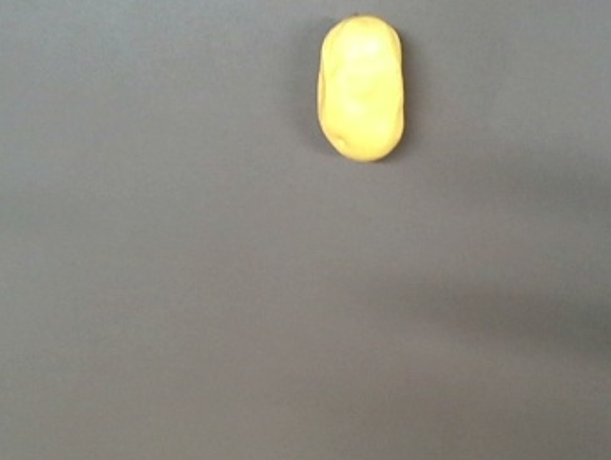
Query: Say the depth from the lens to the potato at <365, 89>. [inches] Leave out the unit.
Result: 16.3
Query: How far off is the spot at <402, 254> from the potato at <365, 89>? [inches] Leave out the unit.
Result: 5.4
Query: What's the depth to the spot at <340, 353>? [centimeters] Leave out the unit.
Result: 52.2
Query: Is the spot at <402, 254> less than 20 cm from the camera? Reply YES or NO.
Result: NO
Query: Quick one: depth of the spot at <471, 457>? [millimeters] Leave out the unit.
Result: 529
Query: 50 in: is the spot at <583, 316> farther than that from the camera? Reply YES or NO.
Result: NO
